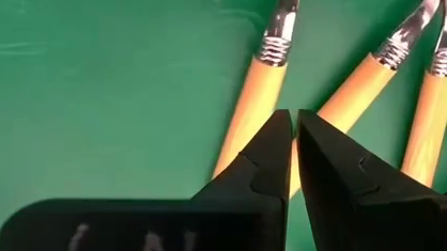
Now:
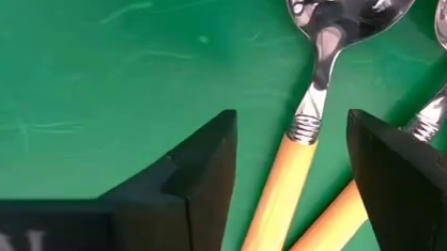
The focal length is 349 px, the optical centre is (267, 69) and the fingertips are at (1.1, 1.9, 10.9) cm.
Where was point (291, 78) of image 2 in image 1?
out of view
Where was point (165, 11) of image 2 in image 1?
out of view
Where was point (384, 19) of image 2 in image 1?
out of view
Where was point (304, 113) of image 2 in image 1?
[273, 34]
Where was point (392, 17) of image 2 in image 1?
out of view
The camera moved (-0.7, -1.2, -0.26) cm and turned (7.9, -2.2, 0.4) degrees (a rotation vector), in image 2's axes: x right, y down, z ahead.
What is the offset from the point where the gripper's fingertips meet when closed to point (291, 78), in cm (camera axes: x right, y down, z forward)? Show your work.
Same point in image 1: out of view, so can't triangulate
Depth ≈ 13.5 cm
Right of the camera = (x - centre x) · depth / focal length = (291 - 267) · 13.5 / 349 = 0.9 cm
Down from the camera = (y - centre y) · depth / focal length = (78 - 69) · 13.5 / 349 = 0.3 cm
Offset = (right, down, depth) - fingertips = (0.9, 0.3, 13.5) - (1.1, 1.9, 10.9) = (-0.2, -1.6, 2.6) cm
Is that point where the fingertips would close? no
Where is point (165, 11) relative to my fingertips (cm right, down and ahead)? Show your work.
Same point in image 1: out of view, so can't triangulate
Depth ≈ 12.1 cm
Right of the camera = (x - centre x) · depth / focal length = (165 - 267) · 12.1 / 349 = -3.5 cm
Down from the camera = (y - centre y) · depth / focal length = (11 - 69) · 12.1 / 349 = -2.0 cm
Offset = (right, down, depth) - fingertips = (-3.5, -2.0, 12.1) - (1.1, 1.9, 10.9) = (-4.6, -3.9, 1.2) cm
Is that point where the fingertips would close? no
